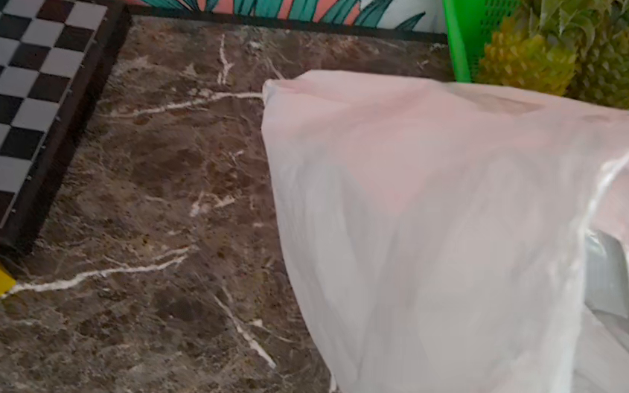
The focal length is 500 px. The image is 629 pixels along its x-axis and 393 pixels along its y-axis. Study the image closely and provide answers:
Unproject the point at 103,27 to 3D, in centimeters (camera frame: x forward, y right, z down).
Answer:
(60.0, -21.8, -16.9)

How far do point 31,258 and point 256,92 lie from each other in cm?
26.5

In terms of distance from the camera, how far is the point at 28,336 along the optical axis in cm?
47.4

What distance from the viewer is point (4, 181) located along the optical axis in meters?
0.51

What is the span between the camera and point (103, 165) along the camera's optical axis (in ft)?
1.82

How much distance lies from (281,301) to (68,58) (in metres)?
0.33

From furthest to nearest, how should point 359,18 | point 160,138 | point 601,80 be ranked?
point 359,18
point 160,138
point 601,80

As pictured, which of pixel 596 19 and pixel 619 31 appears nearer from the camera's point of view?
pixel 596 19

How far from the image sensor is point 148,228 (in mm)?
519

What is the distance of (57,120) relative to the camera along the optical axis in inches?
21.31

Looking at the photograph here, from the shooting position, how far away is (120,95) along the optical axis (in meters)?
0.59

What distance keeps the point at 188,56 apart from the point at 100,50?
87 millimetres

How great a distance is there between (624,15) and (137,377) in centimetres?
54.6

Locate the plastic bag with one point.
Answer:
[476, 253]

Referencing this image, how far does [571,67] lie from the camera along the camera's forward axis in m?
0.47

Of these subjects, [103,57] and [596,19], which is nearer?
[596,19]

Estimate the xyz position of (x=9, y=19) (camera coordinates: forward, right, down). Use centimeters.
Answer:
(60.0, -30.8, -17.0)

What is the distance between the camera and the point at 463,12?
548 mm
